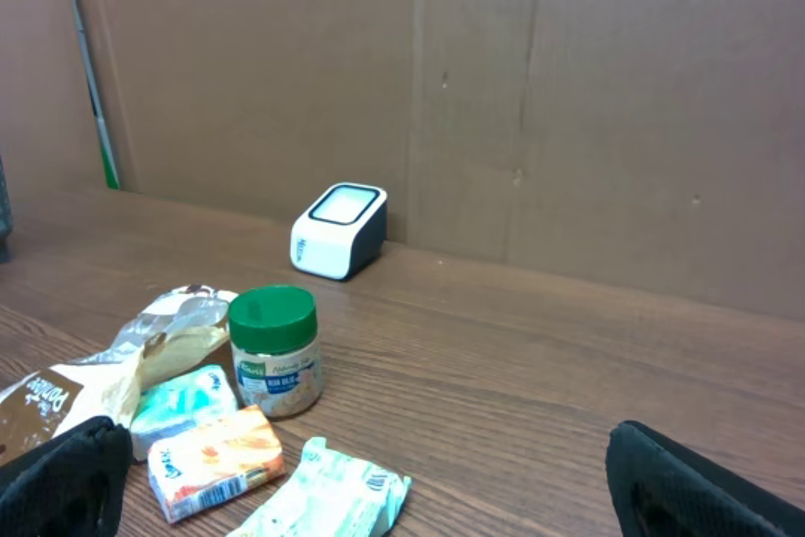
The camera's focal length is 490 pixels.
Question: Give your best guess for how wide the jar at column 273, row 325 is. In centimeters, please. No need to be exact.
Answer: It's about 6cm across.

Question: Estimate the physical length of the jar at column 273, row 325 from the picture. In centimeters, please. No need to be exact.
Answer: Roughly 10cm at its longest.

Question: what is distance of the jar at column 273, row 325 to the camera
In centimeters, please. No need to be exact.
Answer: About 34cm.

